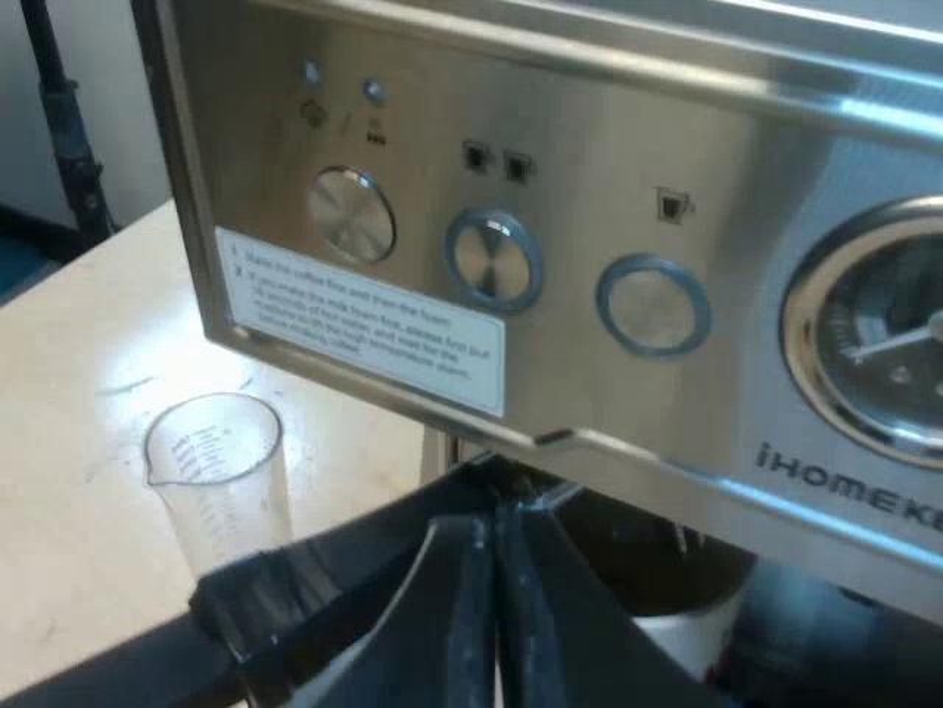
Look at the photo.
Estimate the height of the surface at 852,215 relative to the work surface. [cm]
It's 29.5 centimeters up.
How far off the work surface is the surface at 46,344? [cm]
Its height is 0.0 centimeters.
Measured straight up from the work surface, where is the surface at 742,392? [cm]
It's 25.8 centimeters up.
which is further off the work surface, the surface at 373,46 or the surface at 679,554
The surface at 373,46 is higher.
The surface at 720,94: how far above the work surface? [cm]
It's 30.8 centimeters up.
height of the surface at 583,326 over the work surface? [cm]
It's 26.1 centimeters up.
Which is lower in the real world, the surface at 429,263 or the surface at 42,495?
The surface at 42,495 is lower.
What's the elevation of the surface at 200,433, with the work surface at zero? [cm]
It's 9.9 centimeters up.
